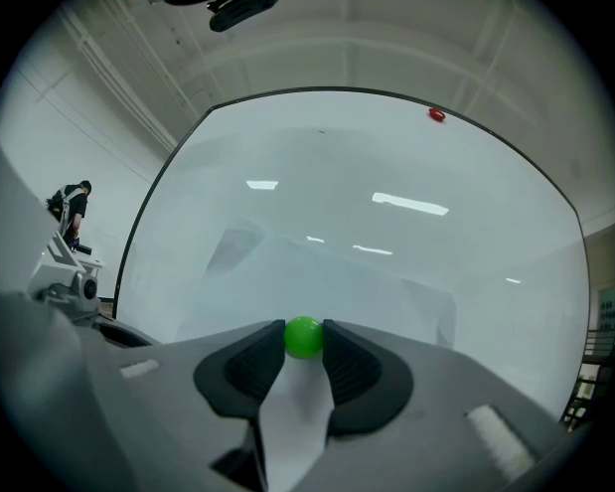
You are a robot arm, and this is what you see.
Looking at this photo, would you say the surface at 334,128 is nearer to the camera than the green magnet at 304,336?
no
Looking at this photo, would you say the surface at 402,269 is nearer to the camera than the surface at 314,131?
yes
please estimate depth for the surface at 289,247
about 0.124m
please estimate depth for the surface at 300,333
about 0.105m
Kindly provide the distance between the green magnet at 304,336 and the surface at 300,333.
about 0.004m
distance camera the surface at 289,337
about 0.104m
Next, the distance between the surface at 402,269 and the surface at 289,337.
about 0.102m
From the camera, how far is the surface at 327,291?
about 0.110m
